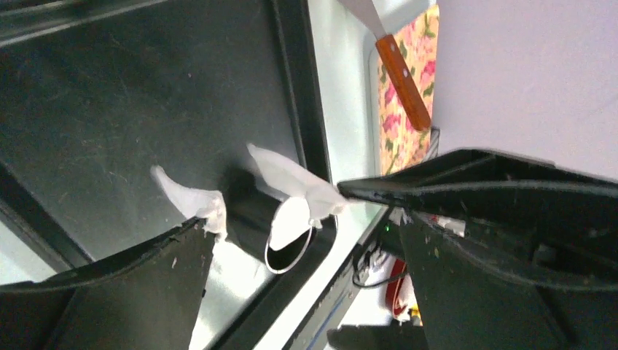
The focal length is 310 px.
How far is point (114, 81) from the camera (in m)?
0.183
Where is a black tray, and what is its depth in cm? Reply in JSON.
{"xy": [146, 83], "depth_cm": 19.8}
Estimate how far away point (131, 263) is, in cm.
8.3
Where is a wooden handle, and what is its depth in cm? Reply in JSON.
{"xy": [393, 61], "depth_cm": 33.9}
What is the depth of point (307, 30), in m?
0.269
